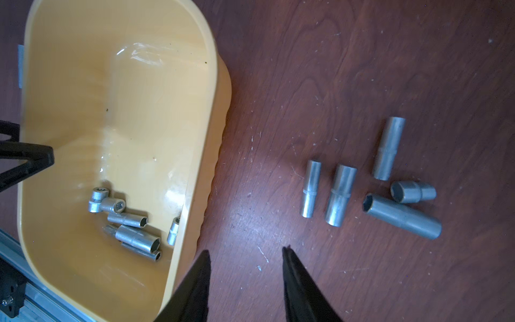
- Please estimate how far the shallow yellow plastic tub near <127, 82> lies ahead of the gripper tips along its pointing axis. Answer in a sentence.
- The approach-axis offset between the TCP and the shallow yellow plastic tub near <127, 82> is 13.9 centimetres.
- Given the wrist camera frame, should the end effector be moved up or down to point directly at the shallow yellow plastic tub near <127, 82>? Answer in a sentence.
- Seen from the hand camera, aiming at the shallow yellow plastic tub near <127, 82> calls for a shift up.
- Tell me whether the grey metal socket near <406, 218> or the long silver socket near <346, 172> is closer to the end effector's fingertips. Answer in a sentence.
- The fingertips lie closer to one of the grey metal socket near <406, 218> and the long silver socket near <346, 172>: the long silver socket.
- Right or left: which way to slide the gripper toward the shallow yellow plastic tub near <127, 82>? Answer in a sentence.
- To bring the tool in line with the shallow yellow plastic tub near <127, 82>, nudge it left.
- In this picture, how far from the camera is the silver steel socket near <312, 178>? Answer in a sentence.
- The silver steel socket near <312, 178> has a depth from the camera of 15.0 centimetres.
- Where is the silver steel socket near <312, 178> left-right relative to the gripper fingers, and how far? Answer in a sentence.
- Seen from the wrist camera, the silver steel socket near <312, 178> is offset from the fingertips by 5.0 centimetres to the right.
- In the wrist cam, what up/down offset separates the end effector's pointing axis from the silver steel socket near <312, 178>? Answer in a sentence.
- In end-effector coordinates, the vertical delta from the gripper's pointing axis to the silver steel socket near <312, 178> is 0.7 centimetres up.
